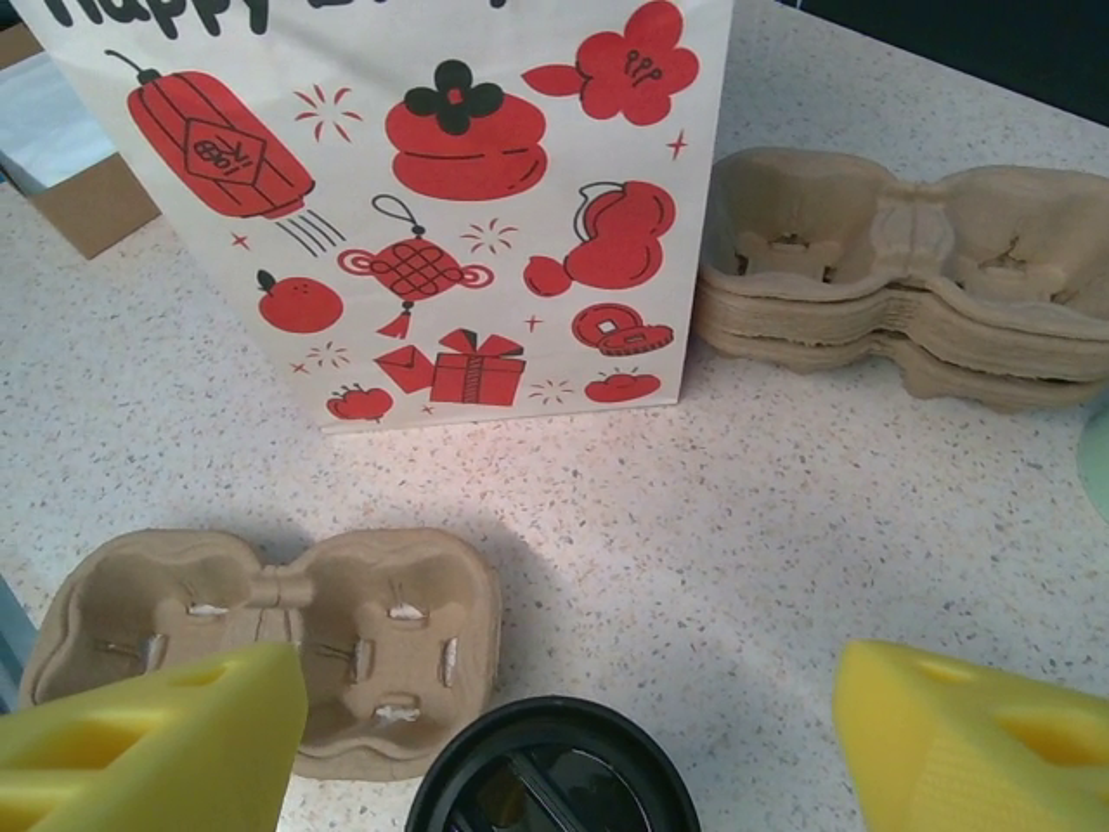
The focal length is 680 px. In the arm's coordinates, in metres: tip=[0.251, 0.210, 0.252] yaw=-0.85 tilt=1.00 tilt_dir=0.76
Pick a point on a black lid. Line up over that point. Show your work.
Black lid: at (548, 763)
Where the gripper would land: (592, 756)
Error right in the image ≈ -0.013 m
Error up in the image ≈ -0.002 m
Image right, in the arm's axes = (cos(yaw), sin(yaw)) = (cos(-0.85), sin(-0.85)) = (0.660, -0.751)
Image up, in the arm's axes = (-sin(yaw), cos(yaw)) = (0.751, 0.660)
Move = error right × image right + error up × image up = -0.013 × (0.660, -0.751) + (-0.002) × (0.751, 0.660) = (-0.010, 0.008) m
Goal = tip + move = (0.251, 0.210) + (-0.010, 0.008) = (0.241, 0.218) m
Length of the move = √((-0.010)² + 0.008²) = 0.013 m
Lined up before moving (within 0.02 m)? 0.013 < 0.02, so yes
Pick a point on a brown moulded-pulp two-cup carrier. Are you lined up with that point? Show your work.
Brown moulded-pulp two-cup carrier: at (390, 614)
Where the gripper would land: (592, 756)
Error right in the image ≈ -0.103 m
Error up in the image ≈ 0.076 m
Image right, in the arm's axes = (cos(yaw), sin(yaw)) = (cos(-0.85), sin(-0.85)) = (0.660, -0.751)
Image up, in the arm's axes = (-sin(yaw), cos(yaw)) = (0.751, 0.660)
Move = error right × image right + error up × image up = -0.103 × (0.660, -0.751) + 0.076 × (0.751, 0.660) = (-0.011, 0.128) m
Goal = tip + move = (0.251, 0.210) + (-0.011, 0.128) = (0.240, 0.338) m
Length of the move = √((-0.011)² + 0.128²) = 0.128 m
Lined up (within 0.02 m)? 0.128 ≥ 0.02, so no
